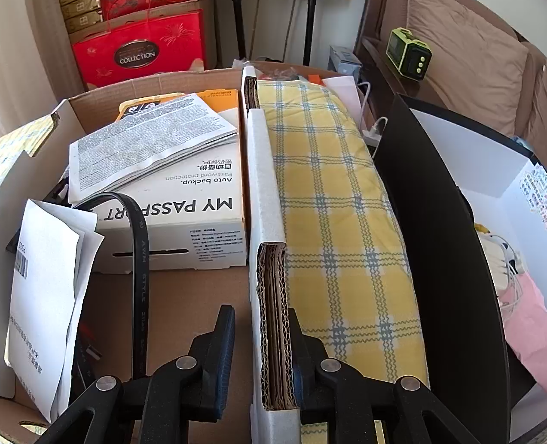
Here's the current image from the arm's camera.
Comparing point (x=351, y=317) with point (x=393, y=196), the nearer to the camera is point (x=351, y=317).
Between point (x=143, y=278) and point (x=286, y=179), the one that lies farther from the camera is point (x=286, y=179).
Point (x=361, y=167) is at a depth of 213 millimetres.
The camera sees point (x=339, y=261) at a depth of 161 millimetres.
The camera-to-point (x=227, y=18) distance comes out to 701 millimetres.
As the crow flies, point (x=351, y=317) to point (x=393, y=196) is 168 millimetres.
